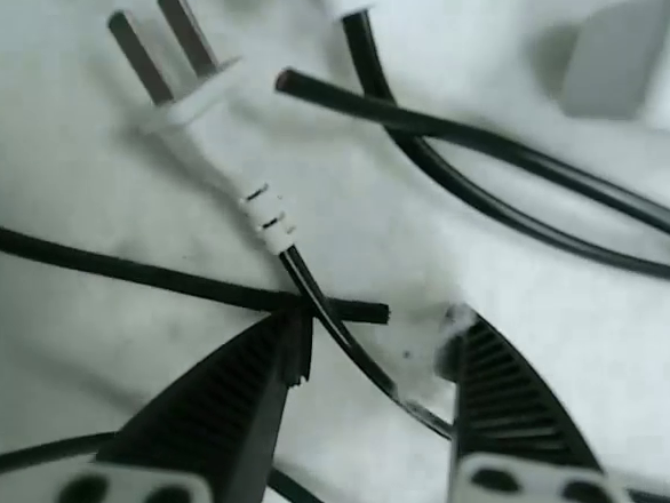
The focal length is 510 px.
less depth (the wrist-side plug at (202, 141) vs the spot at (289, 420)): wrist-side plug at (202, 141)
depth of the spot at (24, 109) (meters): 0.111
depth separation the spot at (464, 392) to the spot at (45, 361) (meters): 0.029
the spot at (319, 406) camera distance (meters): 0.130
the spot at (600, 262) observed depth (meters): 0.117
